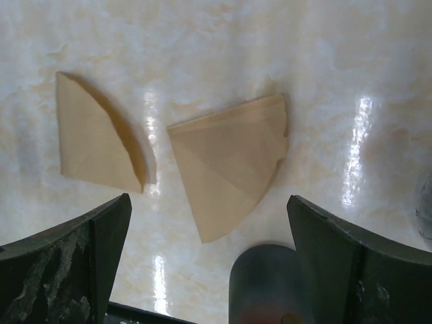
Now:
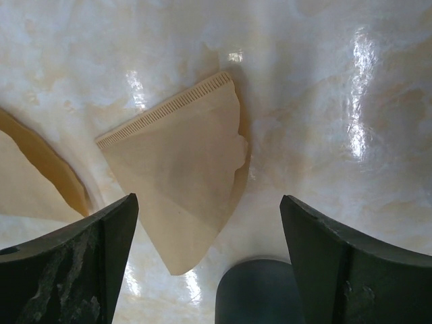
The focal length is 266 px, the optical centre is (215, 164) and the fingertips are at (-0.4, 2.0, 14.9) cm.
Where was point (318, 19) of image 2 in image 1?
[346, 73]
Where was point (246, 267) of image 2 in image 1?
[262, 249]
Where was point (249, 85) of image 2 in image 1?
[293, 107]
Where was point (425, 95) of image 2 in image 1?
[409, 134]
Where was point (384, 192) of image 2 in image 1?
[375, 200]
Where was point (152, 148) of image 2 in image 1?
[214, 139]
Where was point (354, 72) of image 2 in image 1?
[365, 111]
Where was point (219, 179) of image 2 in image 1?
[264, 165]
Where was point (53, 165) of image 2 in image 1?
[129, 141]
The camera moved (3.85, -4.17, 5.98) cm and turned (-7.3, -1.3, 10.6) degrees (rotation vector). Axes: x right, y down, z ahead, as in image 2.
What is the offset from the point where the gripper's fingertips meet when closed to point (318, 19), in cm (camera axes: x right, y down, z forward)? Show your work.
Match in image 1: (346, 73)
Lens distortion: small
With the camera's turn undone = (346, 73) rotated by (7.3, 1.3, -10.6) degrees = (338, 7)
Parallax in x = 338 - 318 = 20 px
Pixels from centre = 338 - 215 = 123 px
Depth = (focal length * move right - pixels from centre * move ahead) / parallax = (266 * 3.85 - 123 * 5.98) / 20 = (1024.1 - 735.54) / 20 = 288.56 / 20 = 14.4 cm
Right of the camera = (x - centre x) * depth / focal length = (318 - 215) * 14.4 / 266 = 5.6 cm
Down from the camera = (y - centre y) * depth / focal length = (19 - 164) * 14.4 / 266 = -7.8 cm
From the fingertips = (right, down, depth) - fingertips = (5.6, -7.8, 14.4) - (-0.4, 2.0, 14.9) = (6.0, -9.8, -0.5) cm
Between the fingers? no
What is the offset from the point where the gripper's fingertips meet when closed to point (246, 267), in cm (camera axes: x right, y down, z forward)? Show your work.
Match in image 1: (262, 249)
Lens distortion: small
With the camera's turn undone = (262, 249) rotated by (7.3, 1.3, -10.6) degrees = (278, 203)
Parallax in y = 203 - 267 = -64 px
Pixels from centre = 203 - 164 = 39 px
Depth = (focal length * move down - pixels from centre * move ahead) / parallax = (266 * (-4.17) - 39 * 5.98) / (-64) = (-1109.22 - 233.22) / (-64) = -1342.44 / (-64) = 21.0 cm
Right of the camera = (x - centre x) * depth / focal length = (246 - 215) * 21.0 / 266 = 2.4 cm
Down from the camera = (y - centre y) * depth / focal length = (267 - 164) * 21.0 / 266 = 8.1 cm
From the fingertips = (right, down, depth) - fingertips = (2.4, 8.1, 21.0) - (-0.4, 2.0, 14.9) = (2.8, 6.1, 6.1) cm
Between the fingers? no
